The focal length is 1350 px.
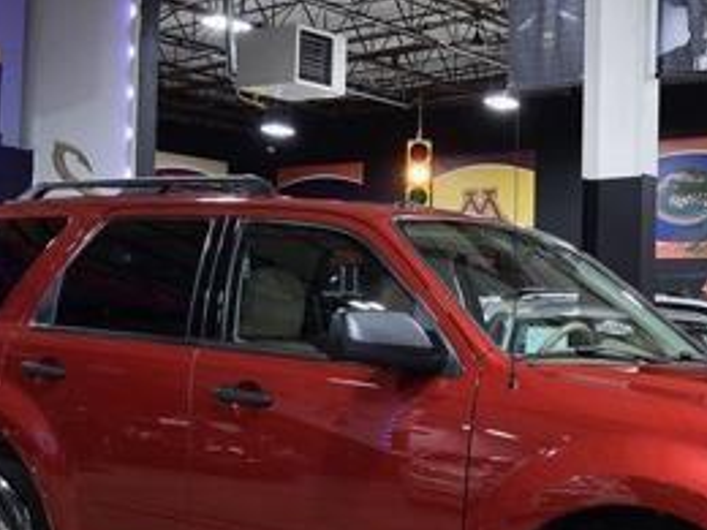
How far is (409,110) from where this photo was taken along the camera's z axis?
30610 mm

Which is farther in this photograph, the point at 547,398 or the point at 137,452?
the point at 137,452

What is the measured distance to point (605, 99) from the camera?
436 inches

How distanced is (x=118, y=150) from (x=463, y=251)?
11.2 meters

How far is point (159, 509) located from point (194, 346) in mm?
555

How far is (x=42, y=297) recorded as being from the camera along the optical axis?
16.6ft

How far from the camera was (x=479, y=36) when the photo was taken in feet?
85.8

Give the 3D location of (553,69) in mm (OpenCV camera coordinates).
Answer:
(1740, -1699, 11733)

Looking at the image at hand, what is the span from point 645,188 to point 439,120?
63.5ft

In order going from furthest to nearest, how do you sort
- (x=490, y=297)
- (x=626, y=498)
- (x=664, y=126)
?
(x=664, y=126)
(x=490, y=297)
(x=626, y=498)

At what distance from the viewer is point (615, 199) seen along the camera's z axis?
10.9 metres

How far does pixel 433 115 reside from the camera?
99.1 feet

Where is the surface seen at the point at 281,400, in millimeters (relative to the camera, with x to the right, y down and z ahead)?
(-223, 423, 4193)

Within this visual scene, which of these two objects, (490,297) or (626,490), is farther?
(490,297)

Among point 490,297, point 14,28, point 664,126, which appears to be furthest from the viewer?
point 664,126

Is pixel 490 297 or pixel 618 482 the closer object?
pixel 618 482

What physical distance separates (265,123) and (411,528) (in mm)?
27722

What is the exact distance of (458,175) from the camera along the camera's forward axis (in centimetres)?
2927

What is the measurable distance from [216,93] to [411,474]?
92.7ft

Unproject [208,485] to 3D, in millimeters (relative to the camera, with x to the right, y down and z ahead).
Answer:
(-468, 711, 4353)

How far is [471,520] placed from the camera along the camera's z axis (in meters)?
3.75

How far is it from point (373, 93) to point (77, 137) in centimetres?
1558

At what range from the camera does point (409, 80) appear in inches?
1170
